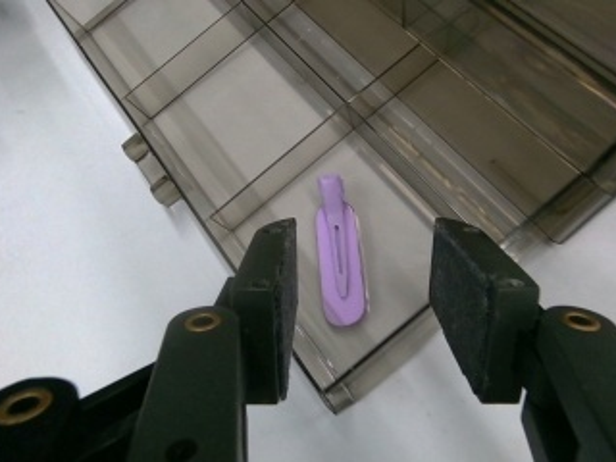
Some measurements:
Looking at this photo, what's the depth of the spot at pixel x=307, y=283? around 15.3 centimetres
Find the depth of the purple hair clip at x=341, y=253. around 14.8 centimetres
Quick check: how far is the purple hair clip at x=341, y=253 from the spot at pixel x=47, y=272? around 12.8 centimetres
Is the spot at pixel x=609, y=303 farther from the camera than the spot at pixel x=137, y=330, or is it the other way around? the spot at pixel x=137, y=330
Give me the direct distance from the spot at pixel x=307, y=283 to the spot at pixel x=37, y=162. around 14.6 centimetres
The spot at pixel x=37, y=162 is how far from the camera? around 20.4 centimetres
